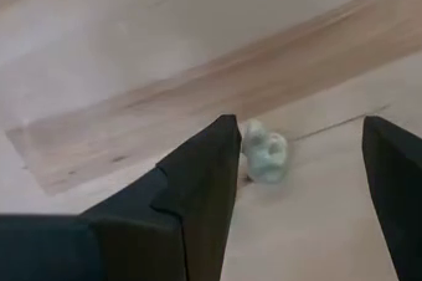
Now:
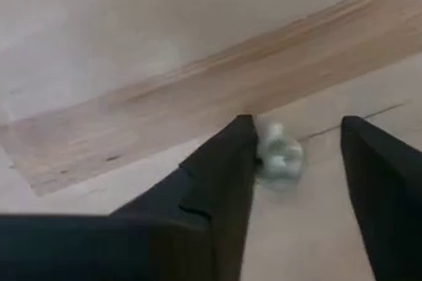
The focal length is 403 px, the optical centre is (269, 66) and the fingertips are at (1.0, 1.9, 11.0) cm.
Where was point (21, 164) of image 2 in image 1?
[32, 165]
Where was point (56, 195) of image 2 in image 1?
[66, 195]
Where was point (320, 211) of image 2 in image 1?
[312, 206]
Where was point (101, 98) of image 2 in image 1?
[109, 101]
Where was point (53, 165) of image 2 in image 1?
[62, 166]
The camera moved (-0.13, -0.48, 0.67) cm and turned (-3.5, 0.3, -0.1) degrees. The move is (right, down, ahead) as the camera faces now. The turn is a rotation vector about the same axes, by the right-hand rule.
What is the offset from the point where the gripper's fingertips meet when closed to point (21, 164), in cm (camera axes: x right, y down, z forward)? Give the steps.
Same point in image 1: (32, 165)
Lens distortion: small
With the camera's turn undone = (32, 165) rotated by (3.5, -0.3, 0.1) degrees = (32, 139)
Parallax in y = 139 - 164 = -25 px
Pixels from centre = 139 - 66 = 73 px
Depth = (focal length * move down - pixels from centre * move ahead) / parallax = (403 * (-0.48) - 73 * 0.67) / (-25) = (-193.44 - 48.91) / (-25) = -242.35 / (-25) = 9.7 cm
Right of the camera = (x - centre x) * depth / focal length = (21 - 269) * 9.7 / 403 = -6.0 cm
Down from the camera = (y - centre y) * depth / focal length = (164 - 66) * 9.7 / 403 = 2.4 cm
From the fingertips = (right, down, depth) - fingertips = (-6.0, 2.4, 9.7) - (1.0, 1.9, 11.0) = (-7.0, 0.5, -1.3) cm
Between the fingers? no
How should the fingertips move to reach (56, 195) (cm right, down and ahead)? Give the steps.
Same point in image 1: (66, 195)
Lens distortion: small
With the camera's turn undone = (66, 195) rotated by (3.5, -0.3, 0.1) degrees = (67, 168)
Parallax in y = 168 - 195 = -27 px
Pixels from centre = 168 - 66 = 102 px
Depth = (focal length * move down - pixels from centre * move ahead) / parallax = (403 * (-0.48) - 102 * 0.67) / (-27) = (-193.44 - 68.34) / (-27) = -261.78 / (-27) = 9.7 cm
Right of the camera = (x - centre x) * depth / focal length = (56 - 269) * 9.7 / 403 = -5.1 cm
Down from the camera = (y - centre y) * depth / focal length = (195 - 66) * 9.7 / 403 = 3.1 cm
From the fingertips = (right, down, depth) - fingertips = (-5.1, 3.1, 9.7) - (1.0, 1.9, 11.0) = (-6.1, 1.2, -1.3) cm
Between the fingers? no
